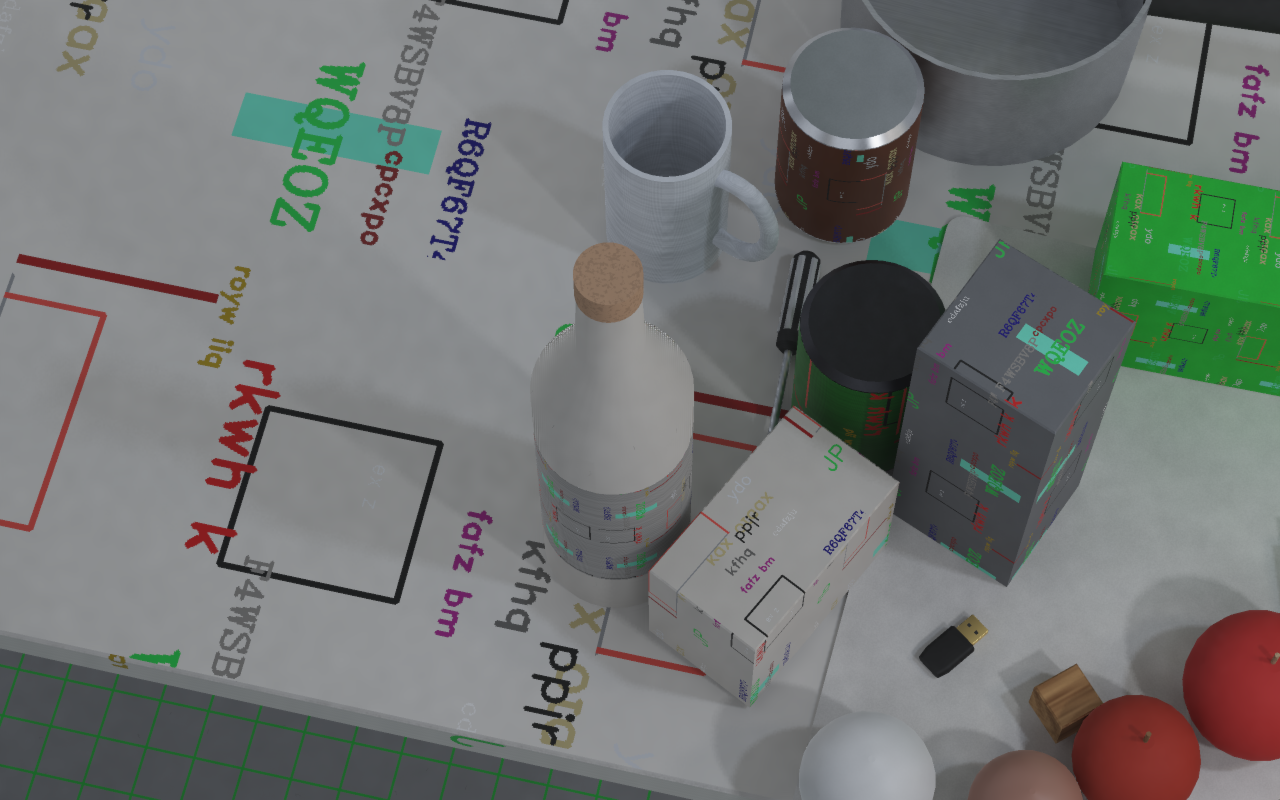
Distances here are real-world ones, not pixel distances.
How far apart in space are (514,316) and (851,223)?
189 mm

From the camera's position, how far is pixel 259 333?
1.50m

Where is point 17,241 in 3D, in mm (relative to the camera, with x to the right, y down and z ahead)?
(-343, -87, 1529)

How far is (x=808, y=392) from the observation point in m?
1.41

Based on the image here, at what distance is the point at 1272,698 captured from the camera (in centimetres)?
134.2

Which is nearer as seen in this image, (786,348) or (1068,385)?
(1068,385)

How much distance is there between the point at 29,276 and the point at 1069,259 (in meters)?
0.57

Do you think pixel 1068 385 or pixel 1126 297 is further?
pixel 1126 297

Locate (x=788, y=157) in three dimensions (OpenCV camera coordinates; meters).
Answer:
(0.079, -0.129, 1.474)

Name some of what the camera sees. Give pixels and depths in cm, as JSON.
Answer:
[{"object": "mug", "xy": [683, 207], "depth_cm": 144.0}, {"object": "box", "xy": [1005, 410], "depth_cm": 127.4}]

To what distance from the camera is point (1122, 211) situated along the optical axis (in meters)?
1.42

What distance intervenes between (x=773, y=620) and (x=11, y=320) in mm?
464

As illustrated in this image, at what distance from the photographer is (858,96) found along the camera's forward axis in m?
1.44

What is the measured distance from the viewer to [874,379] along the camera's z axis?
4.483 feet

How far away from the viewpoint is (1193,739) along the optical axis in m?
1.35

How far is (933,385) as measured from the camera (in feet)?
4.27

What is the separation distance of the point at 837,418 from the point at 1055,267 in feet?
0.61

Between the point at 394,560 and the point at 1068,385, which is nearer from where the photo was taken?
the point at 1068,385
